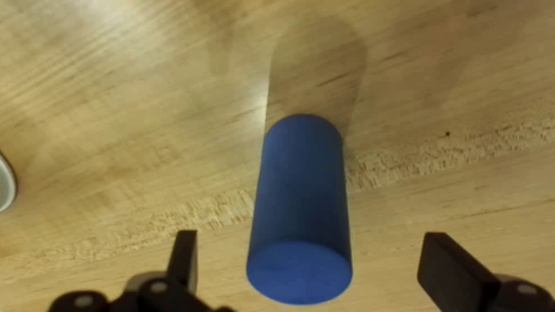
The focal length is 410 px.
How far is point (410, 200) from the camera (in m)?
0.21
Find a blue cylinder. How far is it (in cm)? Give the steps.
Position in the image: (299, 270)
Endpoints: (254, 209), (347, 209)
Size in the image = 347 - 254 = 93 px
Actual size ≈ 3.4 cm
Distance from the camera = focal length · actual size / size in the image = 410 · 3.4 / 93 = 15.0 cm
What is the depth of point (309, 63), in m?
0.17
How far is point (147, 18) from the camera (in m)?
0.17
